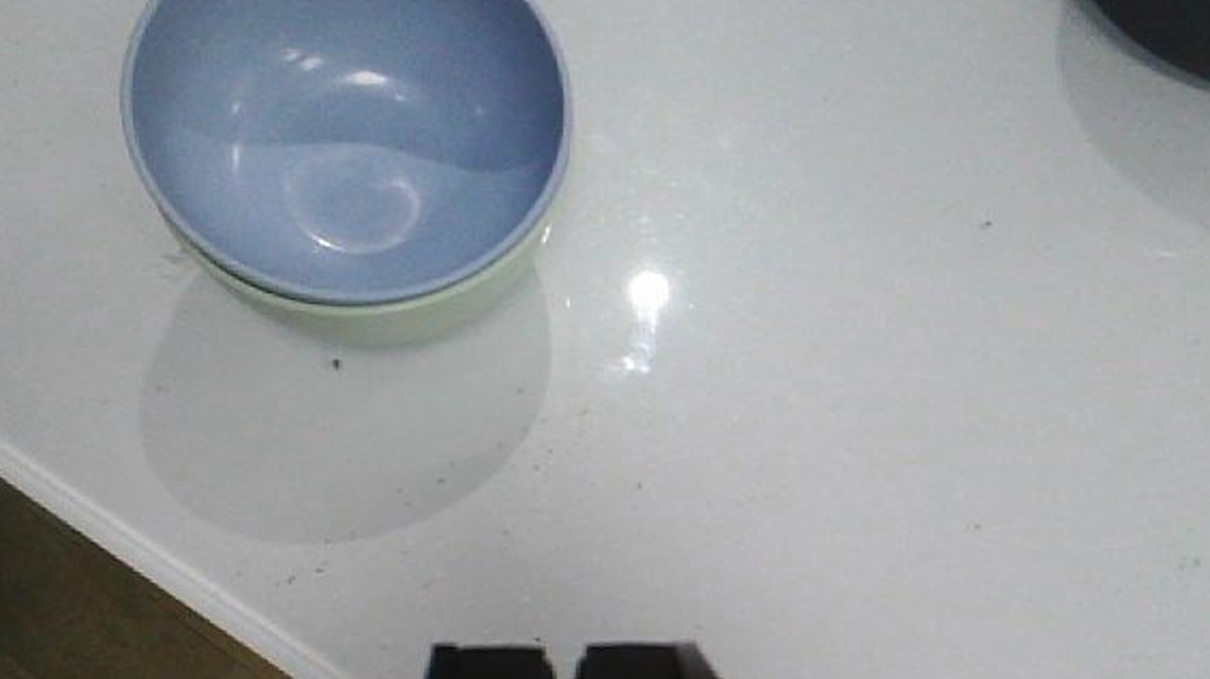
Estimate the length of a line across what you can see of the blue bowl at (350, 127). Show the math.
True size: about 13.3 cm
Opposite edges: (125, 129), (568, 129)
Size in pixels = 568 - 125 = 443 px
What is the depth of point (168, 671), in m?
1.11
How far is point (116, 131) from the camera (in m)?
0.41
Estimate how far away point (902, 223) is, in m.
0.40
